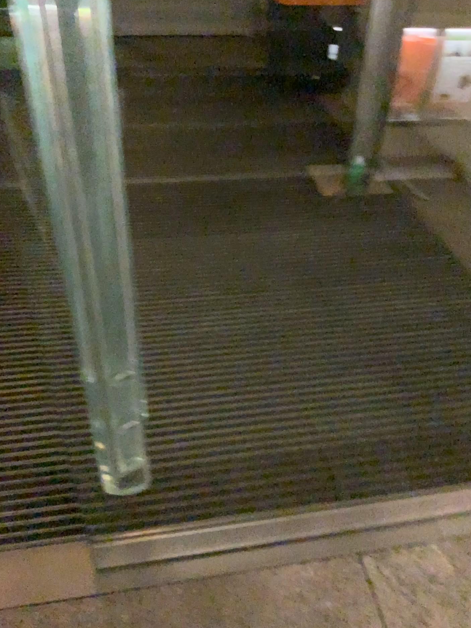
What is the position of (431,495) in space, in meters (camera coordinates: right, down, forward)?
(0.52, 0.48, 1.42)

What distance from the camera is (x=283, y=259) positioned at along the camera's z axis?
7.93 ft

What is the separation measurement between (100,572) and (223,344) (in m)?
0.89

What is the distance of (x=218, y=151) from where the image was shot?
335 centimetres

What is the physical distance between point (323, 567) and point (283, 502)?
19cm

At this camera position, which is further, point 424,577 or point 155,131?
point 155,131

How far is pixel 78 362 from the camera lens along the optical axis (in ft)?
5.97

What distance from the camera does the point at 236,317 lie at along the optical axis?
208 centimetres

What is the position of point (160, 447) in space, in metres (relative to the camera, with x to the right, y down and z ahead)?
(-0.22, 0.40, 1.62)

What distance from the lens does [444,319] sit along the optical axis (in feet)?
6.96

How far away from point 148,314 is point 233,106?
2549 millimetres

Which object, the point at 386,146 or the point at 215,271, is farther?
the point at 386,146

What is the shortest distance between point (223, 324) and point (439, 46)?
263cm

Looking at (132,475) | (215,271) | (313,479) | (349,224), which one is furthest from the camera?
(349,224)

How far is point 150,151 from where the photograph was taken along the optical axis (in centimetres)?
331

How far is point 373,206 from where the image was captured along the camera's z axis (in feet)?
9.35

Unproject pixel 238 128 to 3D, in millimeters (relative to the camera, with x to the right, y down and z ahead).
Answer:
(21, -1274, 3680)

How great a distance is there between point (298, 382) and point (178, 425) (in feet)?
1.43

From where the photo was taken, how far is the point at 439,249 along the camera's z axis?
2.53 metres

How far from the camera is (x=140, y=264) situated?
2334 millimetres

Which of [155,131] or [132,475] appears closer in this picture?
[132,475]

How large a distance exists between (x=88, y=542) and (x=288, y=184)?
2.24m

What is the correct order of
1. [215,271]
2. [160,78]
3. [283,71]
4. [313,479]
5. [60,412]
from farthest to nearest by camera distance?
[160,78] > [283,71] > [215,271] > [60,412] > [313,479]
